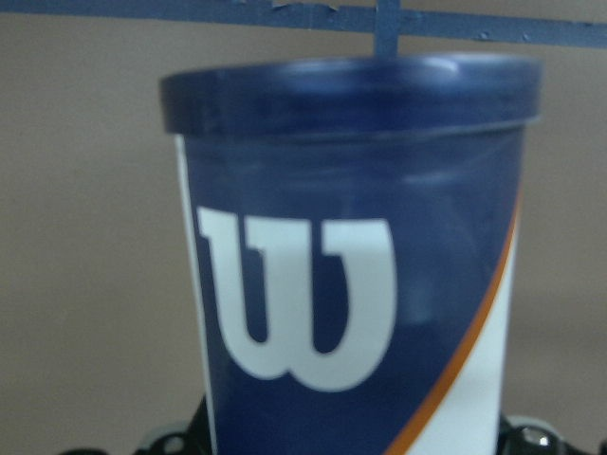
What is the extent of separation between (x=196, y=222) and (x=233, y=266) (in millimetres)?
23

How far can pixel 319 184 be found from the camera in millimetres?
111

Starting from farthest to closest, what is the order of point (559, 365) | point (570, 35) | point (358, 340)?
1. point (559, 365)
2. point (570, 35)
3. point (358, 340)

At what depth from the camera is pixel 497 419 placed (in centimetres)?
11.5

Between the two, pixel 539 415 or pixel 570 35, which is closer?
pixel 570 35

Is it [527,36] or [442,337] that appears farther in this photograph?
[527,36]

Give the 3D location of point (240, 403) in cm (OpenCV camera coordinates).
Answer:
(-1.7, 4.7, 11.9)

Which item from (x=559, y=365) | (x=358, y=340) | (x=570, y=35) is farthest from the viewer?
(x=559, y=365)

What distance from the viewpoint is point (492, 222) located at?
0.14 m

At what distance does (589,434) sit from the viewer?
20.5 cm

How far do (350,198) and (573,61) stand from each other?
136 mm

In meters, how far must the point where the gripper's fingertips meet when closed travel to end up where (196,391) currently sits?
0.08

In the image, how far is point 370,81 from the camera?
0.379 ft

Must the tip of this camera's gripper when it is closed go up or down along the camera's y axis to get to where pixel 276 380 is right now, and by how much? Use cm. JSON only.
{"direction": "up", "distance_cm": 1.9}

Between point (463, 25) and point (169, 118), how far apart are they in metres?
0.12

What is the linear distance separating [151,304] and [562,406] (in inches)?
7.64

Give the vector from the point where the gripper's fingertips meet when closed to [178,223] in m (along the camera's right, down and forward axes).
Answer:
(-0.067, -0.060, 0.031)

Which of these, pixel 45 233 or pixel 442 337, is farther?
pixel 45 233

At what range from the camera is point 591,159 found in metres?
0.19

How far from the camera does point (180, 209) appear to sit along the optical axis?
7.51 inches

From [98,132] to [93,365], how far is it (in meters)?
0.10

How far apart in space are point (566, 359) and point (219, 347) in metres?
0.16

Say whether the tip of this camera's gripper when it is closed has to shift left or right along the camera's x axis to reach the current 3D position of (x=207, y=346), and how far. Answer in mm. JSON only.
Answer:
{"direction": "left", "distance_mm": 42}

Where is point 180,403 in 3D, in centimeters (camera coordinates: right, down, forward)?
(-5.7, 8.1, 20.3)

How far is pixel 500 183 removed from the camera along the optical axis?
141 mm

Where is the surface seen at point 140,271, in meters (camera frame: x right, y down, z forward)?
(-0.072, 0.019, 0.195)

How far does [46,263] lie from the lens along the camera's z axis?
0.638 ft
